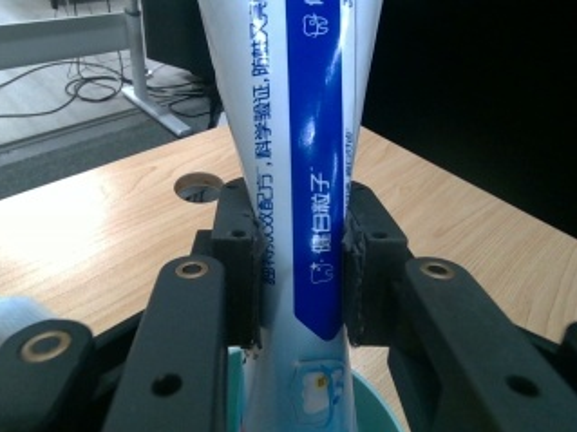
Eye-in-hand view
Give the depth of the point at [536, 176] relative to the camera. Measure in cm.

59.8cm

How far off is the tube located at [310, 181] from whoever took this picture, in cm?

8.4cm

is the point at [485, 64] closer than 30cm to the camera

No

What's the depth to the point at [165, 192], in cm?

36.4cm

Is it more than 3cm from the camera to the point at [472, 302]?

Yes

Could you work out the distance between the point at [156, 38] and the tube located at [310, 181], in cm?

177.0cm

